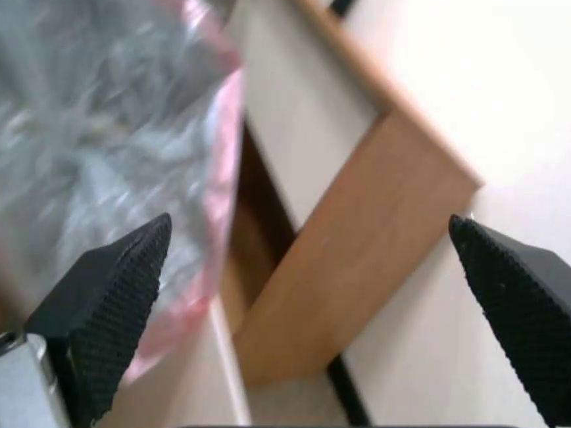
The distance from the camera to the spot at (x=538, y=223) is 50.8 centimetres.
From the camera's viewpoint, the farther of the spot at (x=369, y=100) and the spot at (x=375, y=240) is the spot at (x=375, y=240).
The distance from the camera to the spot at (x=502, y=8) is 56.3 centimetres.
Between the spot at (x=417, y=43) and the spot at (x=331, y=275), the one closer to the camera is the spot at (x=331, y=275).
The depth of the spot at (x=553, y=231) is 49.4 centimetres.
